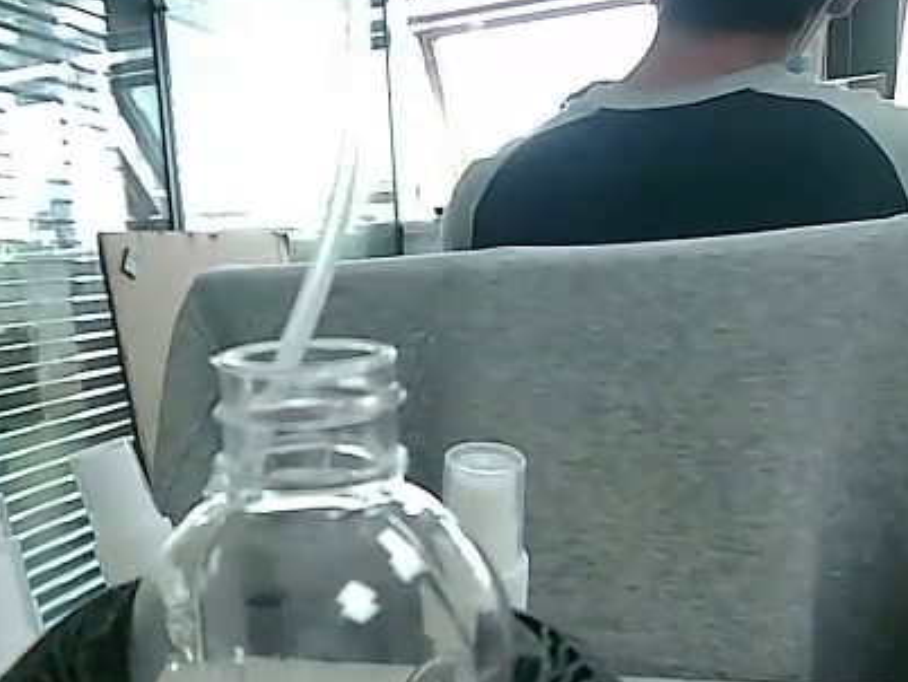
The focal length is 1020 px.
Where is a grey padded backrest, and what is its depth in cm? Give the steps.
Pixel: (769, 432)
Edges: (681, 242), (681, 674)
Apparent size = 674 - 242 = 432 px
Physical size ≈ 21.9 cm
Depth = focal length × physical size / apparent size = 1020 × 21.9 / 432 = 51.7 cm
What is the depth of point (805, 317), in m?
0.47
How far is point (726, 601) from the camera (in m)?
0.52
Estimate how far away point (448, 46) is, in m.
2.93
